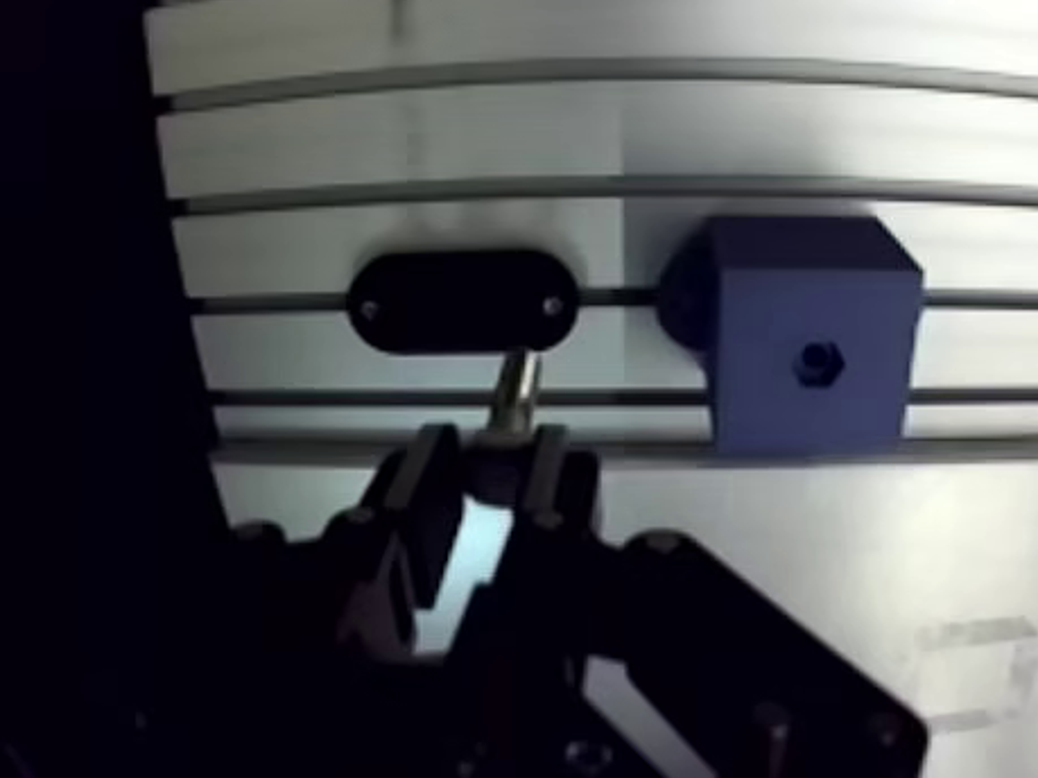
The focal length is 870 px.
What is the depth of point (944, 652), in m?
0.464
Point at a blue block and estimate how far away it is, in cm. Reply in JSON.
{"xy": [794, 286], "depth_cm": 30.5}
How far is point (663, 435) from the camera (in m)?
0.412
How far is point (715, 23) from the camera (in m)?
0.327
